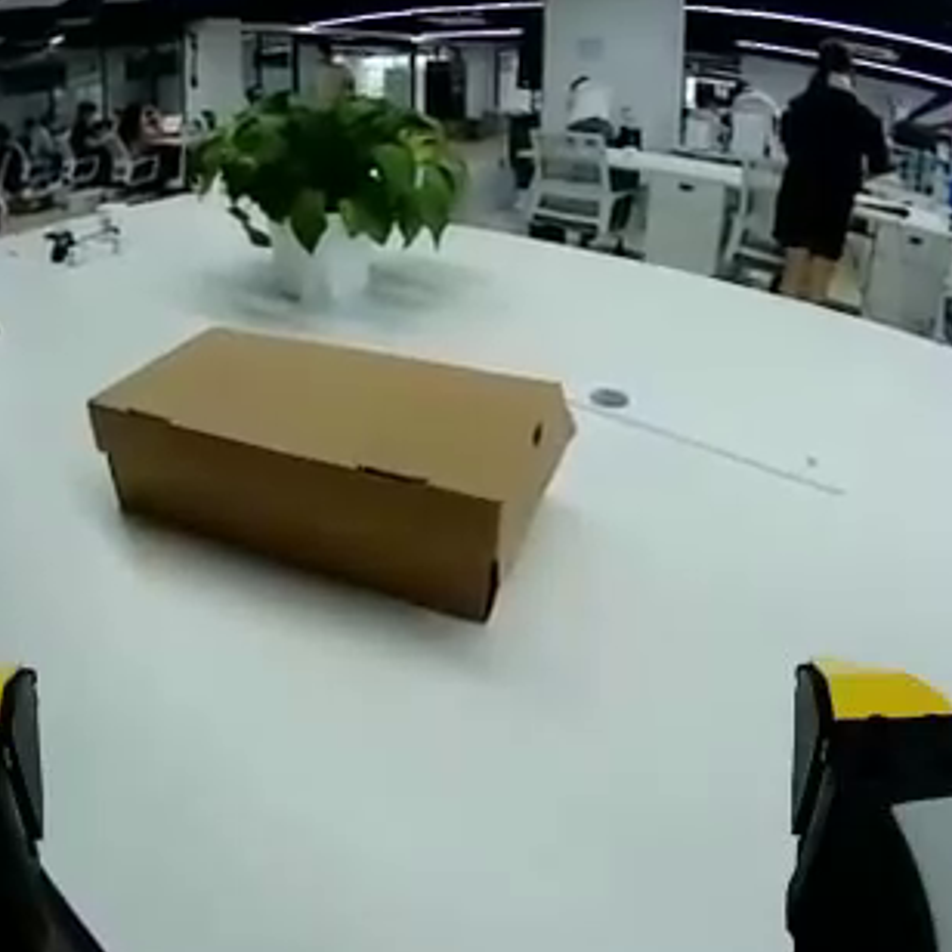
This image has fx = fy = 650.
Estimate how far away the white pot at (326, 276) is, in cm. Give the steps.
Real span ≈ 13.6 cm
Edges: (276, 268), (371, 256)
Apparent span = √((371 - 276)² + (268 - 256)²) = 96 px
Depth = focal length × real span / apparent span = 650 × 13.6 / 96 = 92.1 cm
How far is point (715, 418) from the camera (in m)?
0.596
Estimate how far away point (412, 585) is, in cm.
37.5
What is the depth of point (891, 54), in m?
4.136
